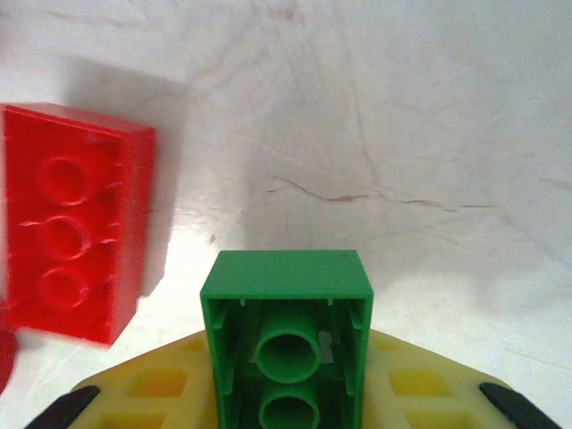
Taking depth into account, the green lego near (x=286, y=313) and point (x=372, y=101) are 65 mm apart.
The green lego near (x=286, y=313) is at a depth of 71 mm.
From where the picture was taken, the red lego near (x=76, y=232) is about 95 mm away.
